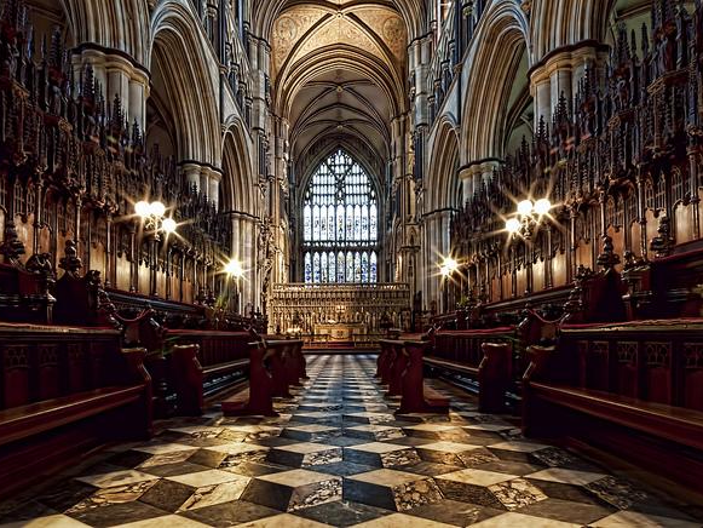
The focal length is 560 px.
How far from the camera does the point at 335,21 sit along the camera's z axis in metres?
29.0

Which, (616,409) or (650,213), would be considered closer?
(616,409)

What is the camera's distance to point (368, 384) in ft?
28.4

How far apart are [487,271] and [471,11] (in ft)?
24.4

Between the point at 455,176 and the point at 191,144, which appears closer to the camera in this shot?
the point at 191,144

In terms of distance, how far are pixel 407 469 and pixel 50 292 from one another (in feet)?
10.3

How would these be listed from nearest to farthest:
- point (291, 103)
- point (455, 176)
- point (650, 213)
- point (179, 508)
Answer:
point (179, 508), point (650, 213), point (455, 176), point (291, 103)

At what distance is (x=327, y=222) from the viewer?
4403cm

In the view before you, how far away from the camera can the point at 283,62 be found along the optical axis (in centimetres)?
3040

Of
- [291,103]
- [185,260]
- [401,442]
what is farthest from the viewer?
[291,103]

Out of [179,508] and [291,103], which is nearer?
[179,508]

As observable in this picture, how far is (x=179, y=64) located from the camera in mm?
14347

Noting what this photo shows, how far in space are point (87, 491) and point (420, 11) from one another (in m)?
25.0

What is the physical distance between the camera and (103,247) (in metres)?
9.10

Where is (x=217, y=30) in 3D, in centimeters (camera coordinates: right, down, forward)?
(-410, -711, 1706)

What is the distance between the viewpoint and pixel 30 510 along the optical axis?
242 cm

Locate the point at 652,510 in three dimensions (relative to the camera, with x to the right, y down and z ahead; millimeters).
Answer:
(1276, 1044, 2415)

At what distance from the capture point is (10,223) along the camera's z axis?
5241 millimetres

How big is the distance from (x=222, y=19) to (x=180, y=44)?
4.49 meters

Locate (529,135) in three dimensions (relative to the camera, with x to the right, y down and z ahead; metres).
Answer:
(6.80, -4.93, 21.69)

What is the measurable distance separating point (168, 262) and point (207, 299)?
2406 mm

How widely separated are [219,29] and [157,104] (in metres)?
3.03

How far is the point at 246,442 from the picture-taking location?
3983mm
